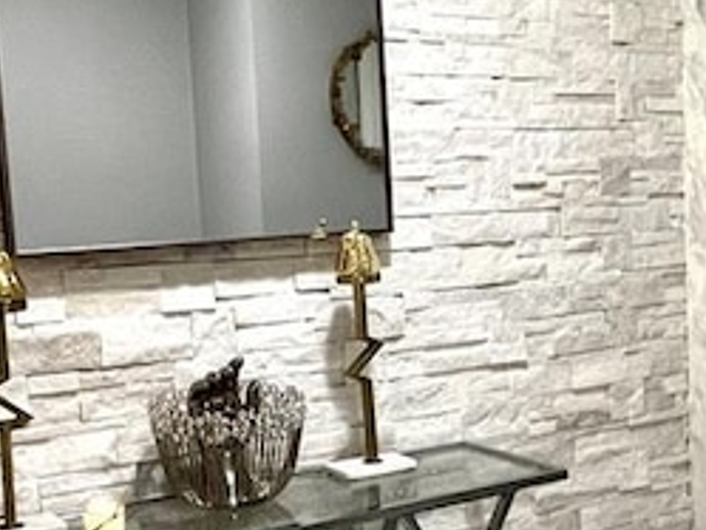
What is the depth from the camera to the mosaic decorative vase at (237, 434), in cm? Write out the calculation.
Edge pixels: (150, 424), (305, 424)
True size across the line of sight: about 26.9 cm
Size in pixels = 305 - 150 = 155 px
Focal length: about 1130 px
Distance = focal length * true size / size in pixels = 1130 * 26.9 / 155 = 196.1 cm
